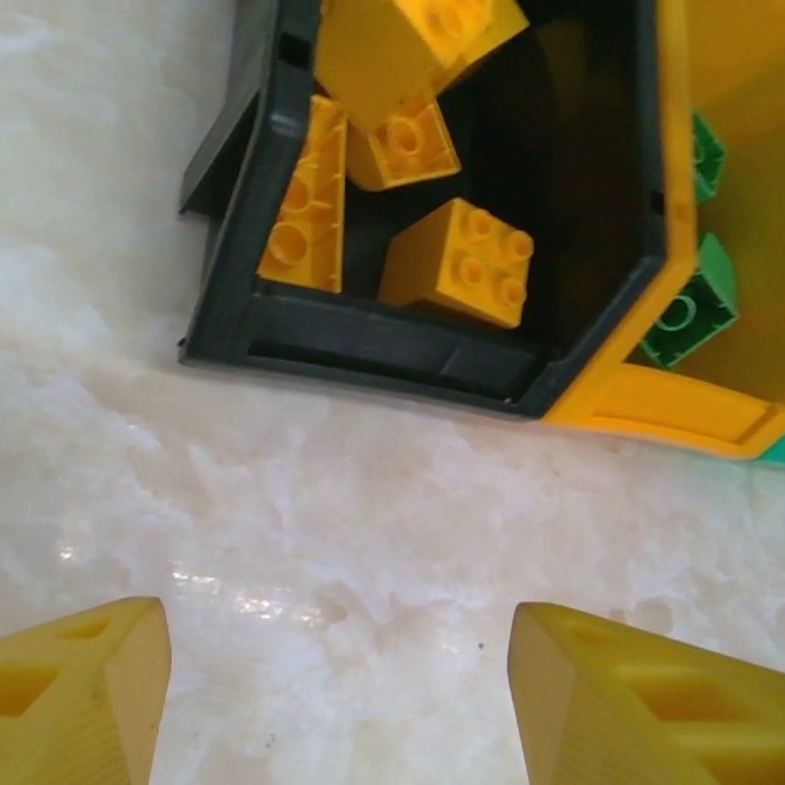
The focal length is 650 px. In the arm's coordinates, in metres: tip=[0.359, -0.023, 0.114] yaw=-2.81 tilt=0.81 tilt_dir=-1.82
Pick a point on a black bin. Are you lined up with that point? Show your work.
Black bin: at (362, 350)
Spot straight below the gripper: (159, 580)
Offset right in the picture ≈ 0.043 m
Offset up in the picture ≈ 0.063 m
Picture right, in the arm's axes = (cos(yaw), sin(yaw)) = (cos(-2.81), sin(-2.81)) = (-0.946, -0.326)
Picture up, in the arm's axes = (-sin(yaw), cos(yaw)) = (0.326, -0.946)
Move = offset right × picture right + offset up × picture up = 0.043 × (-0.946, -0.326) + 0.063 × (0.326, -0.946) = (-0.020, -0.074) m
Target = tip + move = (0.359, -0.023) + (-0.020, -0.074) = (0.339, -0.097) m
Distance to move = √((-0.020)² + (-0.074)²) = 0.077 m
Lined up (within 0.02 m)? 0.077 ≥ 0.02, so no
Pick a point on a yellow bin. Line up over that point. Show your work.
Yellow bin: at (674, 409)
Spot straight below the gripper: (159, 580)
Offset right in the picture ≈ 0.171 m
Offset up in the picture ≈ 0.057 m
Picture right, in the arm's axes = (cos(yaw), sin(yaw)) = (cos(-2.81), sin(-2.81)) = (-0.946, -0.326)
Picture up, in the arm's axes = (-sin(yaw), cos(yaw)) = (0.326, -0.946)
Move = offset right × picture right + offset up × picture up = 0.171 × (-0.946, -0.326) + 0.057 × (0.326, -0.946) = (-0.143, -0.110) m
Target = tip + move = (0.359, -0.023) + (-0.143, -0.110) = (0.216, -0.133) m
Distance to move = √((-0.143)² + (-0.110)²) = 0.180 m
Lined up to begin with (within 0.02 m)? 0.180 ≥ 0.02, so no
